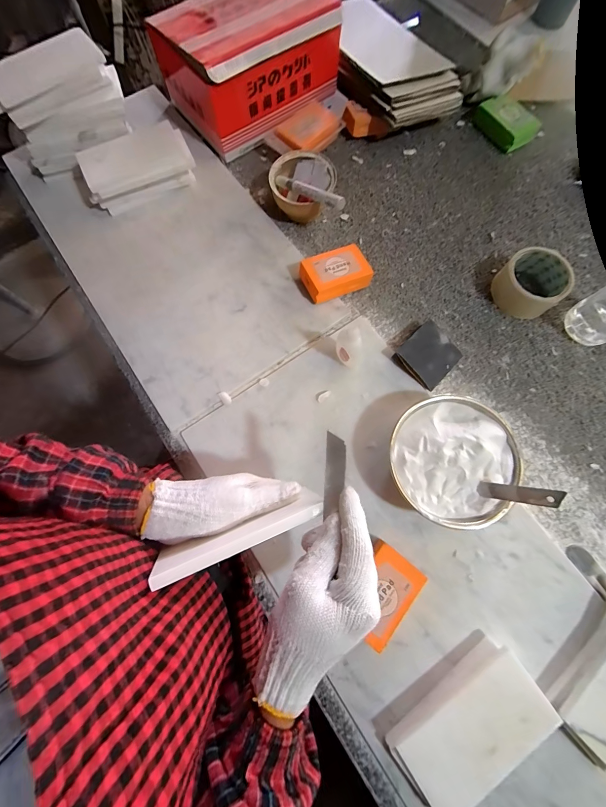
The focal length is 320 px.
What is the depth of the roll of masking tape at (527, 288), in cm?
46.2
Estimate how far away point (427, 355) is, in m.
0.426
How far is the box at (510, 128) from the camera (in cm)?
55.8
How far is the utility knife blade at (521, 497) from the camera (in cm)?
33.1
